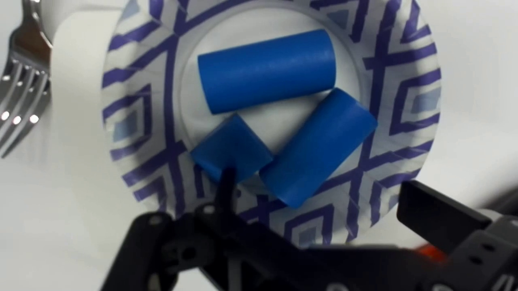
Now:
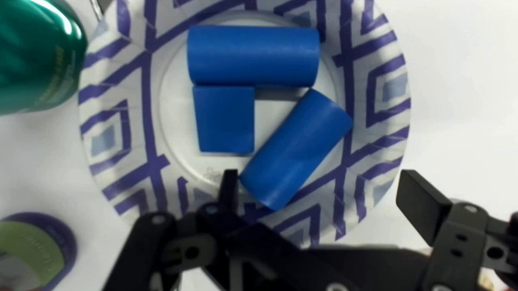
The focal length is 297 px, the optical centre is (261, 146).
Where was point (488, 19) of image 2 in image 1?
out of view
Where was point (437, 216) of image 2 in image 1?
on the gripper
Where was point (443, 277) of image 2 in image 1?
on the gripper
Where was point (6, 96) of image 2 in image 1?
out of view
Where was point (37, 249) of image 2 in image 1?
out of view
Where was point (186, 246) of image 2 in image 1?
on the gripper
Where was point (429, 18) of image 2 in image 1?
out of view
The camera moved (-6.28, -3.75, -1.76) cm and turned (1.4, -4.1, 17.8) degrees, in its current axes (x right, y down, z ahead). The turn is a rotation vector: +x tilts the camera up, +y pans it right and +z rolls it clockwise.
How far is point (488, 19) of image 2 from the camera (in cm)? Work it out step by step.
In image 1: out of view, so can't triangulate
Depth ≈ 16.8 cm
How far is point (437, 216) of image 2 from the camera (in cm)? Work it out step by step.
In image 1: it moves with the camera, so can't triangulate
Depth ≈ 12.4 cm
